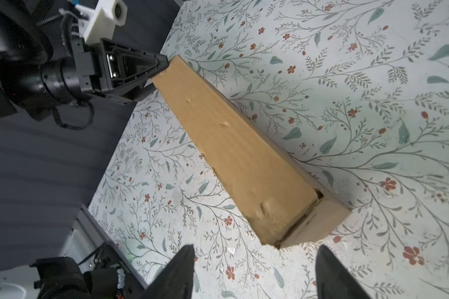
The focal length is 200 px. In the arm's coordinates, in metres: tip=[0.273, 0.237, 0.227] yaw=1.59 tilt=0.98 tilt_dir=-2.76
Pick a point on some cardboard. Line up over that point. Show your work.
Cardboard: at (291, 211)
Spot straight below the gripper: (328, 243)
Error right in the picture ~ 0.006 m (measured parallel to the ground, though from here the point appears left of the landing spot)
Error up in the picture ~ 0.023 m
Picture right, in the arm's axes = (cos(yaw), sin(yaw)) = (cos(1.59), sin(1.59)) = (-0.019, 1.000)
Picture up, in the arm's axes = (-sin(yaw), cos(yaw)) = (-1.000, -0.019)
Move = error right * picture right + error up * picture up = 0.006 * (-0.019, 1.000) + 0.023 * (-1.000, -0.019) = (-0.023, 0.006) m
Goal = tip + move = (0.273, 0.237) + (-0.023, 0.006) = (0.250, 0.243) m
Length of the move = sqrt((-0.023)**2 + 0.006**2) = 0.024 m
Lined up already (within 0.02 m)? 0.024 >= 0.02, so no
